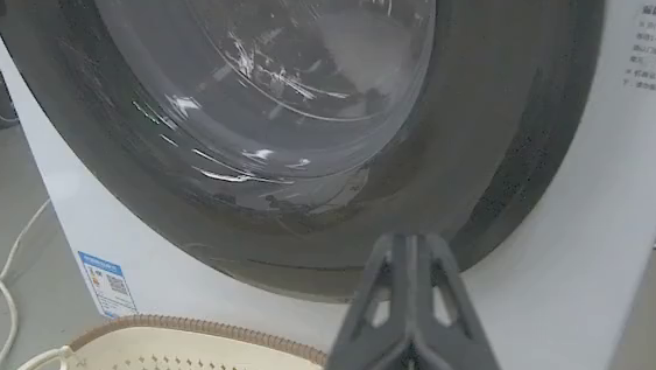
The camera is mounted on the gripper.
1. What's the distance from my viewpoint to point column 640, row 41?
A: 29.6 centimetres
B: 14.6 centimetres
A
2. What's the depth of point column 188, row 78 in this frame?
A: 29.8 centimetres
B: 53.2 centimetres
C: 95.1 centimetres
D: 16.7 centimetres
B
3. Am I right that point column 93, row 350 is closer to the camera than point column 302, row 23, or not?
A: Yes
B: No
B
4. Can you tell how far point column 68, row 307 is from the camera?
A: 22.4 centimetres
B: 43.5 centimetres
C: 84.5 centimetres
C
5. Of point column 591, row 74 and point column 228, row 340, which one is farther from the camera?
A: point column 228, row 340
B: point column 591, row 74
A
